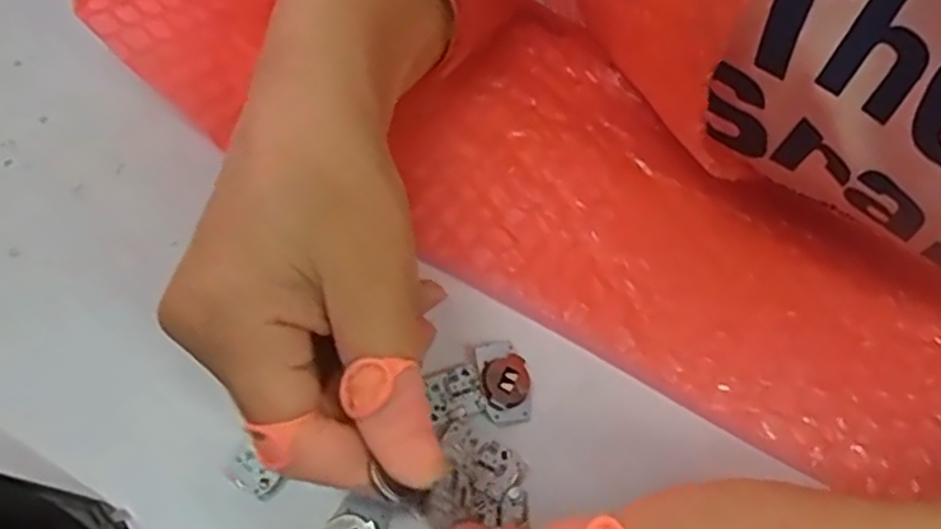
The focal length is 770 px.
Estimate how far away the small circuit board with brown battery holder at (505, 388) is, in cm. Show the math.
Endpoints: (495, 341), (515, 424)
Real size ≈ 3.1 cm
Size in pixels = sqrt((515 - 495)^2 + (424 - 341)^2) = 85 px
Depth = focal length * real size / size in pixels = 770 * 3.1 / 85 = 28.1 cm
